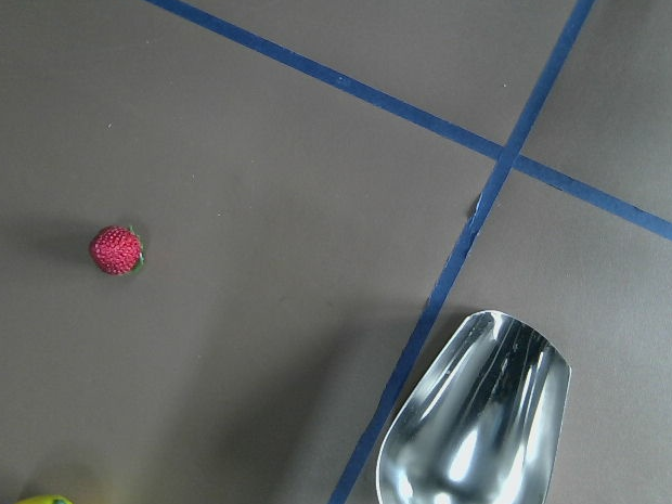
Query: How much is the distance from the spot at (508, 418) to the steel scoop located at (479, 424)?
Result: 0.7 inches
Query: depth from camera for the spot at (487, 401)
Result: 11.9 inches
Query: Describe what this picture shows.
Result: A shiny metal scoop and a red strawberry-like item lie on a grey-brown surface crossed by blue lines, with part of a yellow-green object at the bottom left edge.
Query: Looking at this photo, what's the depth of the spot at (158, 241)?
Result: 13.6 inches
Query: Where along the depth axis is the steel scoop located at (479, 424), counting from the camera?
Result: 11.9 inches
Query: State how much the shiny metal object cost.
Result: Can't tell from the photo.
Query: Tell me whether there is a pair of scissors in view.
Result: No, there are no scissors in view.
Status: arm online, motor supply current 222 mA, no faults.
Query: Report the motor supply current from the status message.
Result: The motor supply current is 222 mA.
